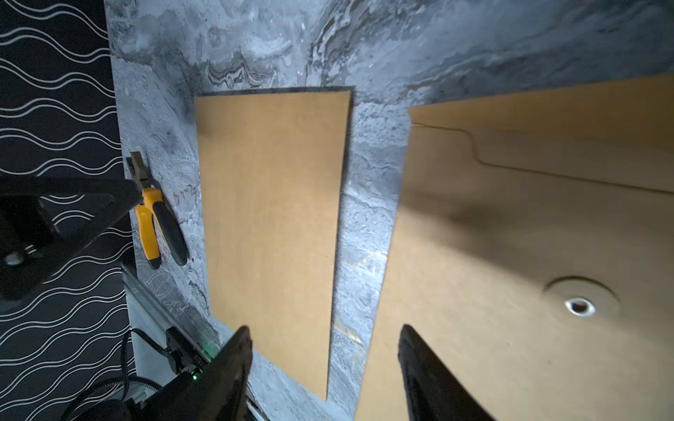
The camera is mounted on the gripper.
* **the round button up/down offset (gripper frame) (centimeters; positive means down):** -0.6
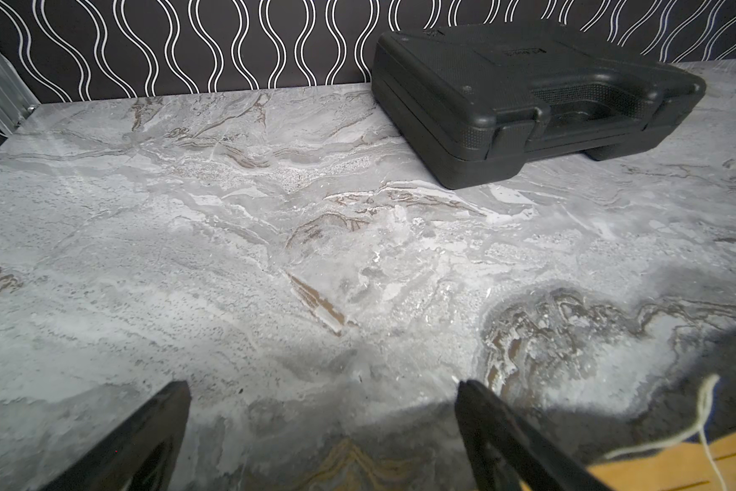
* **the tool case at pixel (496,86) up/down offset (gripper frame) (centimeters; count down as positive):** -8.8
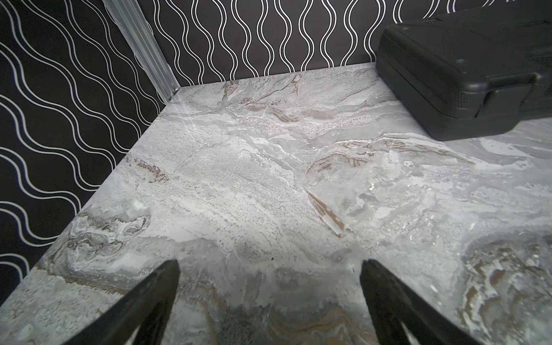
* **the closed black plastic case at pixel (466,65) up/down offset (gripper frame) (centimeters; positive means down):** -8.3
